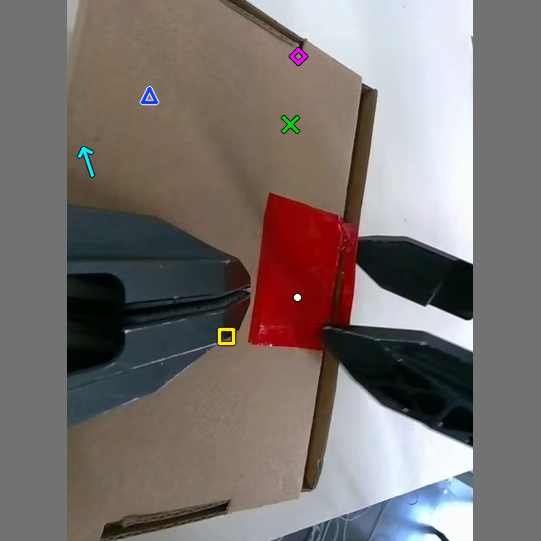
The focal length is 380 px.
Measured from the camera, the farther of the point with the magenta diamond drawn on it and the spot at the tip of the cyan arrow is the point with the magenta diamond drawn on it.
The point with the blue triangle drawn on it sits 3.5 inches from the camera.
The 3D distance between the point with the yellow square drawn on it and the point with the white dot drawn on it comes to 1.8 inches.
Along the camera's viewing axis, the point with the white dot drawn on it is 4.8 inches out.
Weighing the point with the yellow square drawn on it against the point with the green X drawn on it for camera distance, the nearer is the point with the yellow square drawn on it.
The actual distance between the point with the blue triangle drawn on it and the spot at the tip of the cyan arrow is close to 0.9 inches.
